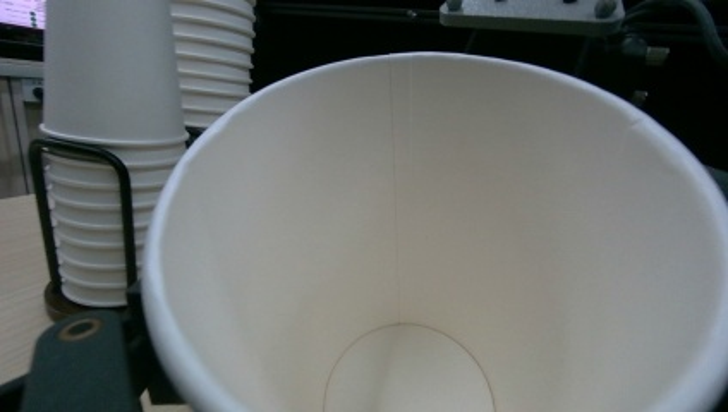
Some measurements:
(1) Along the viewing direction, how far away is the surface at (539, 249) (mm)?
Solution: 101
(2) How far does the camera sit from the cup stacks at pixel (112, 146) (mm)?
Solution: 231
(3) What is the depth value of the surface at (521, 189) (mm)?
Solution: 101
